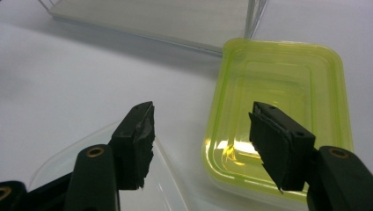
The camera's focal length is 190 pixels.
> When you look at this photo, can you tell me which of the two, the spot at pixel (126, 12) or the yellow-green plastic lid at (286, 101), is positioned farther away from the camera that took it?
spot at pixel (126, 12)
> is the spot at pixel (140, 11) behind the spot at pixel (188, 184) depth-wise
Yes
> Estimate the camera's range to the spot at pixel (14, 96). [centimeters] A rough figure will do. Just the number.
30
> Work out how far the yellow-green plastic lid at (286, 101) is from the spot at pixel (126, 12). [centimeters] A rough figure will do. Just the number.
29
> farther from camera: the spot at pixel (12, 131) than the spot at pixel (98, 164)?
Yes
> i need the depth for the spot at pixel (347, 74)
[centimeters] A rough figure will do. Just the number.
23
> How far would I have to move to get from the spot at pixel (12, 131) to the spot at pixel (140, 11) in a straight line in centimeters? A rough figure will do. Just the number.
27
